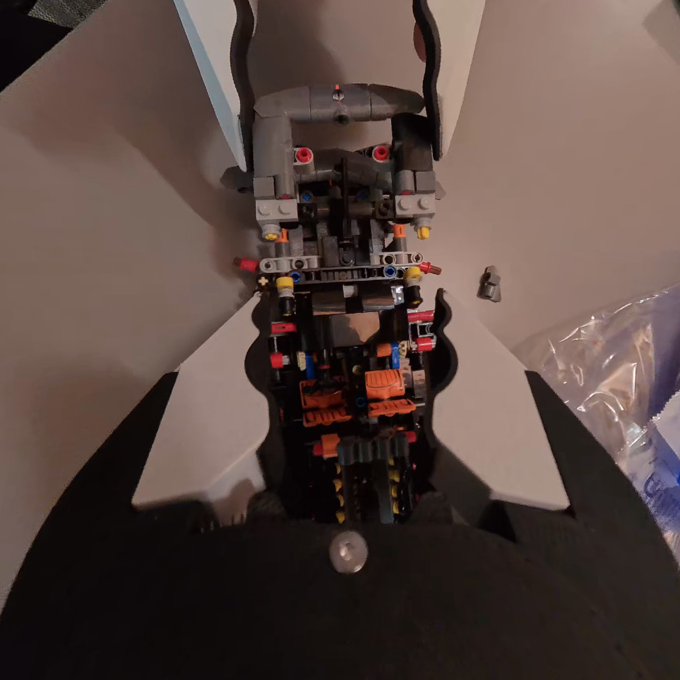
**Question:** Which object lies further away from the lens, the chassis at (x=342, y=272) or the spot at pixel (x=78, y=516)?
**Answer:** The chassis at (x=342, y=272).

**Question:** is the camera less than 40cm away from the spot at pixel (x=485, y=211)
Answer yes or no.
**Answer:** Yes.

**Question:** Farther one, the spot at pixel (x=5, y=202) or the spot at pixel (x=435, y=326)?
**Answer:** The spot at pixel (x=5, y=202).

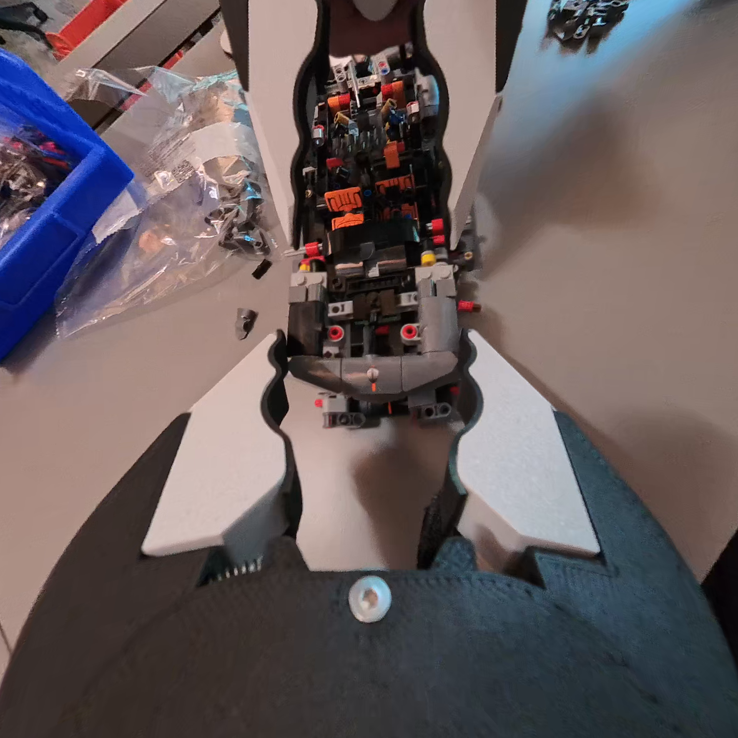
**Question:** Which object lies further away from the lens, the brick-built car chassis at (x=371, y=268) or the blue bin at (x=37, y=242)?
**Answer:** The blue bin.

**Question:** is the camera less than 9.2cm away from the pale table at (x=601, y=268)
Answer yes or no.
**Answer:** No.

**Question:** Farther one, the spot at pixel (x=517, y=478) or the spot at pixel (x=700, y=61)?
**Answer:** The spot at pixel (x=700, y=61).

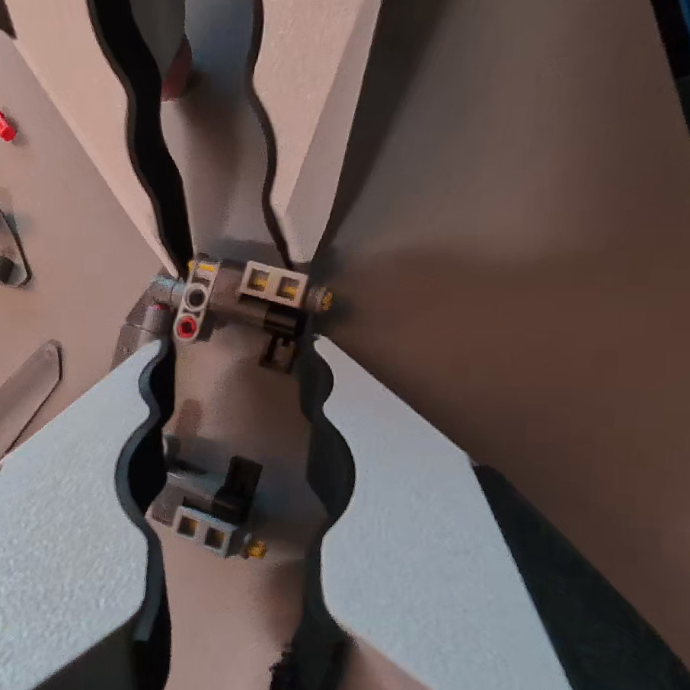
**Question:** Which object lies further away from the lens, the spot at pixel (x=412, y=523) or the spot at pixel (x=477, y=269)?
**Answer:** The spot at pixel (x=477, y=269).

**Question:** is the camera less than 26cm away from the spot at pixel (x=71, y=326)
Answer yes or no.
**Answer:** Yes.

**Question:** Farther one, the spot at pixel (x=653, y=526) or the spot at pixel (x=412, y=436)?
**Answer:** The spot at pixel (x=653, y=526).

